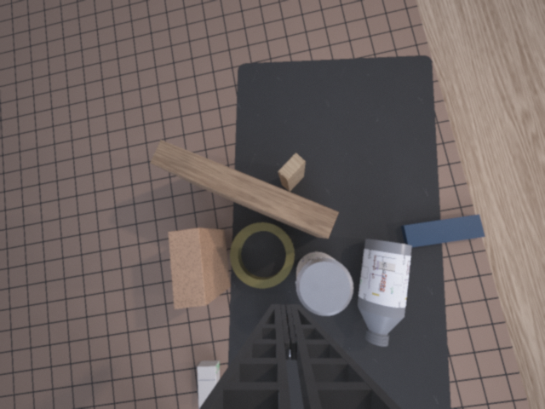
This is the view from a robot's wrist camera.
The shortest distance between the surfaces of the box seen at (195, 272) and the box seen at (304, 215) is 2.0 in.
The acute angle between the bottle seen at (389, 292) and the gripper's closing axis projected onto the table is 82°.
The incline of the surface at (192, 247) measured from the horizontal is 0°.
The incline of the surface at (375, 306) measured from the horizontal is 31°.
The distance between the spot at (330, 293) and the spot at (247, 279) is 6.0 in.
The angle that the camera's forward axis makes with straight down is 8°.
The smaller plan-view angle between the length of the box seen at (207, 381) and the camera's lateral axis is 86°.
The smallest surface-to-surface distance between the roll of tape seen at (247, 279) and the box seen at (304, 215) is 0.4 in.
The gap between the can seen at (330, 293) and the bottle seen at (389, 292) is 1.1 in.
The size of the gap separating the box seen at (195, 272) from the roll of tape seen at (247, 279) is 0.4 in.
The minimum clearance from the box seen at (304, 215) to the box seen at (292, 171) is 0.8 in.
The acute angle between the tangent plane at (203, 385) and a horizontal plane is 0°.
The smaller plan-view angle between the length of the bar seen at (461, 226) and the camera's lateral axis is 9°.
